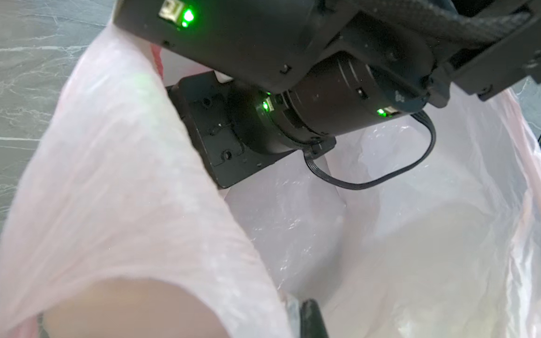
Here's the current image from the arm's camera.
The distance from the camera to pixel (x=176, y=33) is 9.1 cm.
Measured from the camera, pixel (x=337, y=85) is 12.3 cm away.
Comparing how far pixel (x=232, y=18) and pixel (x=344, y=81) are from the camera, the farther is pixel (x=344, y=81).
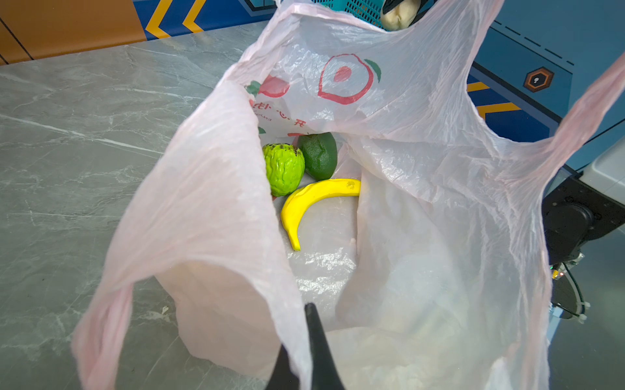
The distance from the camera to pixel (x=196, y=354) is 22.2 cm.
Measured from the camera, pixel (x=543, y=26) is 43.7 cm away.
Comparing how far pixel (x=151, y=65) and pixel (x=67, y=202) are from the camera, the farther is pixel (x=151, y=65).
